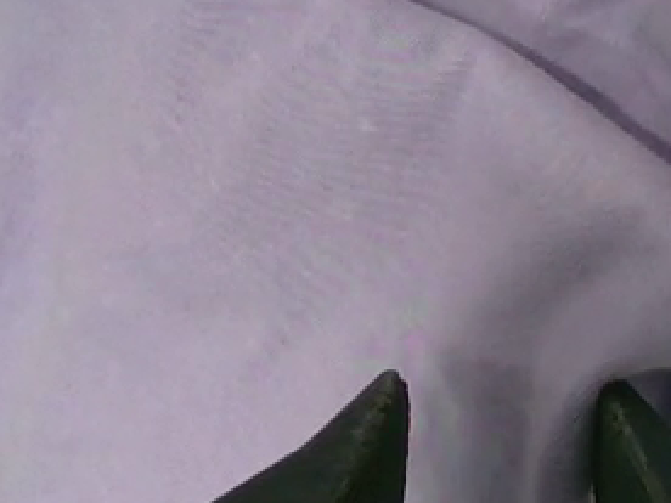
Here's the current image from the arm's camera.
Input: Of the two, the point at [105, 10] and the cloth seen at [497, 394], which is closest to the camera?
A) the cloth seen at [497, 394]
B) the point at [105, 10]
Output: A
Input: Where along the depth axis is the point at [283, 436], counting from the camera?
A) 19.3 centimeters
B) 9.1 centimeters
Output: A
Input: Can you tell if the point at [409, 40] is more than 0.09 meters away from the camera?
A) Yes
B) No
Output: A
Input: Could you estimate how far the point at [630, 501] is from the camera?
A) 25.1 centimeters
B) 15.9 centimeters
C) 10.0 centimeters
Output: C
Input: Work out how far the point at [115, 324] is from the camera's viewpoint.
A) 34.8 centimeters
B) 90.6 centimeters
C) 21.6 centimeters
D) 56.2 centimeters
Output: C
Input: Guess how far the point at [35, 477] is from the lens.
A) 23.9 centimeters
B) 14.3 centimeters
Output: A
